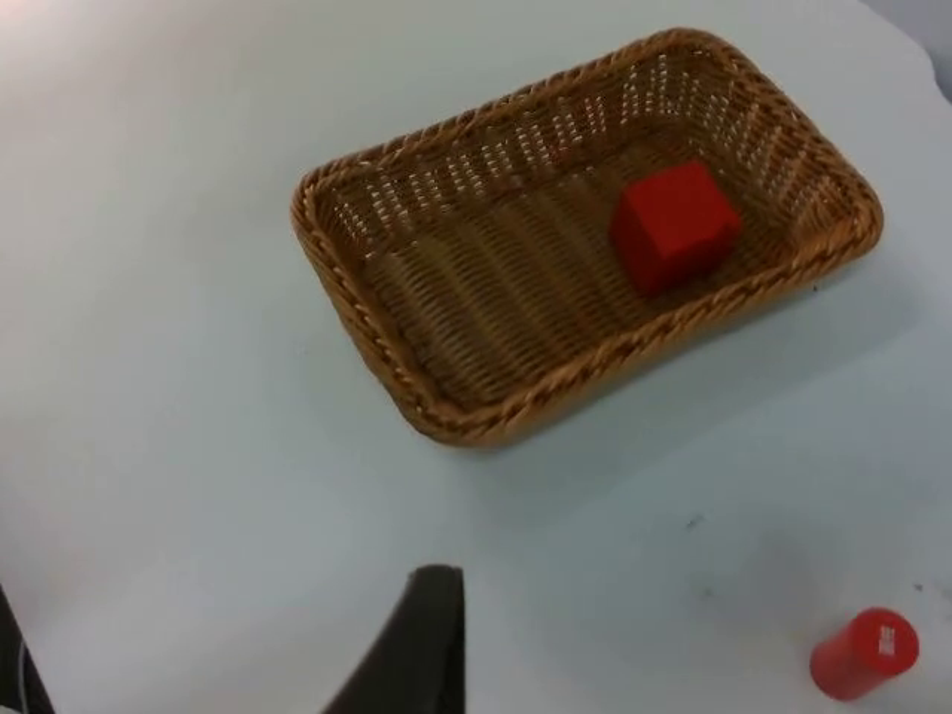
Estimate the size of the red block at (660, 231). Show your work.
Physical size ≈ 6.9 cm
Opposite edges: (616, 250), (728, 203)
Size in the image = sqrt((728 - 616)^2 + (250 - 203)^2) = 121 px
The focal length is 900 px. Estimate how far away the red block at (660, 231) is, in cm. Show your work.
Depth = focal length * physical size / size in the image = 900 * 6.9 / 121 = 51.3 cm
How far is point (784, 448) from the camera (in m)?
0.503
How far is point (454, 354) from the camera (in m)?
0.518
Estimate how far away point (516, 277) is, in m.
0.544
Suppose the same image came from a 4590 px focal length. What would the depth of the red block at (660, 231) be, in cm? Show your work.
Depth = focal length * physical size / size in the image = 4590 * 6.9 / 121 = 261.7 cm
